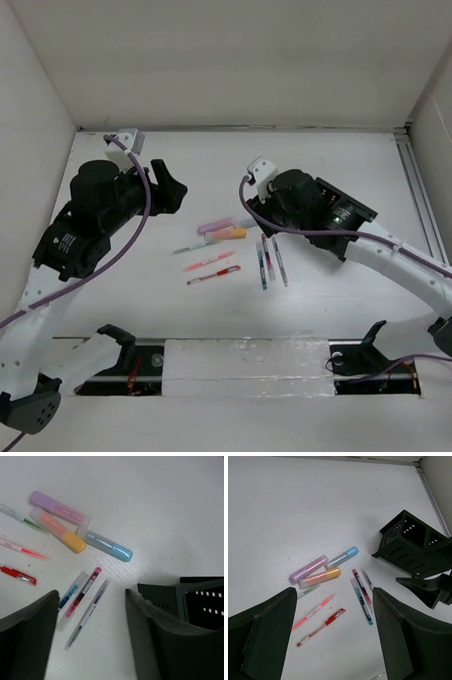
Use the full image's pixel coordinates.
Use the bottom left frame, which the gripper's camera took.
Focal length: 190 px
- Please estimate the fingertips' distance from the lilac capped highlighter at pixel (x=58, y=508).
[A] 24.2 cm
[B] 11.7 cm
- [A] 24.2 cm
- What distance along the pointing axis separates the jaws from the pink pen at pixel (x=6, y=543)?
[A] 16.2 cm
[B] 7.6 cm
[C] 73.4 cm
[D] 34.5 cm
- [A] 16.2 cm
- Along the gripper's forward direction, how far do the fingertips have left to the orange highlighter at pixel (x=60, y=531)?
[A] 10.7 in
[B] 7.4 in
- [B] 7.4 in
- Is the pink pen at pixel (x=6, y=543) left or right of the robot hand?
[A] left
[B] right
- [A] left
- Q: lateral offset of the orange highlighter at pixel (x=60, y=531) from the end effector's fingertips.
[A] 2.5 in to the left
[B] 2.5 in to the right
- [A] 2.5 in to the left
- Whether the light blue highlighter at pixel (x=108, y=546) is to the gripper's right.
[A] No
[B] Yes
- [B] Yes
